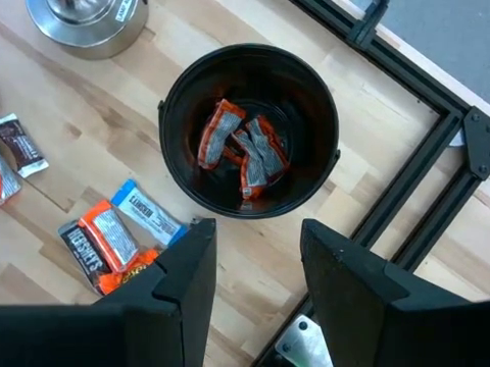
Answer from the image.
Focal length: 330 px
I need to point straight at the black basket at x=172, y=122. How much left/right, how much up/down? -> 6.8 centimetres to the left / 0.2 centimetres up
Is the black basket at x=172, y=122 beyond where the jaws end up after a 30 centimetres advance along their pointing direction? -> no
